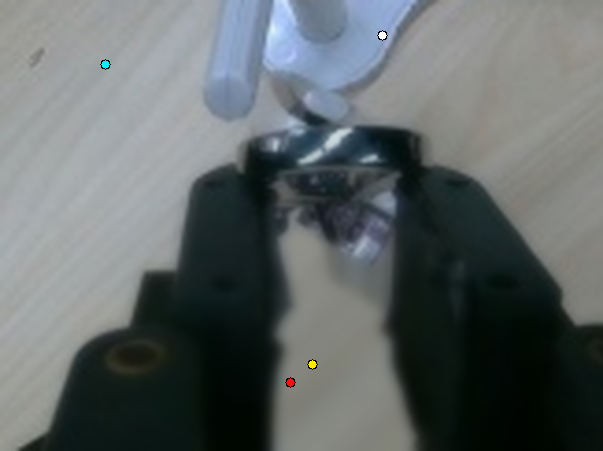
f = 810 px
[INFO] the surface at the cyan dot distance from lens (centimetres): 32.4
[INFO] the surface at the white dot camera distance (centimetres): 30.4
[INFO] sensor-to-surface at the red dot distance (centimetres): 32.7
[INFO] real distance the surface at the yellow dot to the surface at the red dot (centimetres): 1.2
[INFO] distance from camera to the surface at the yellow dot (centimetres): 32.6
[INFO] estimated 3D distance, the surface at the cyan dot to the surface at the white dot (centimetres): 11.4
